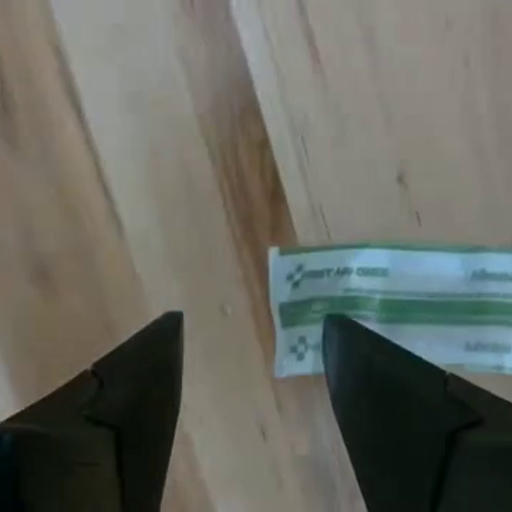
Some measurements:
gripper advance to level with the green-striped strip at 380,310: 1.5 cm.
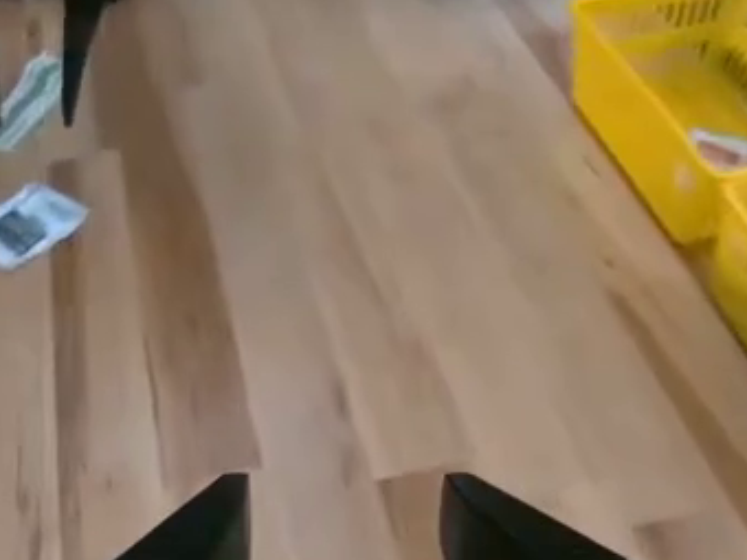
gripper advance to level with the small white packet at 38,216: 30.8 cm.
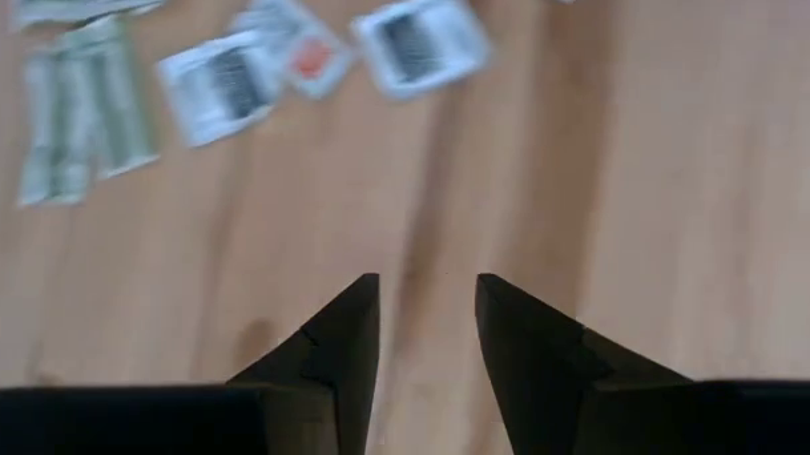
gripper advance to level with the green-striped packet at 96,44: 15.2 cm.
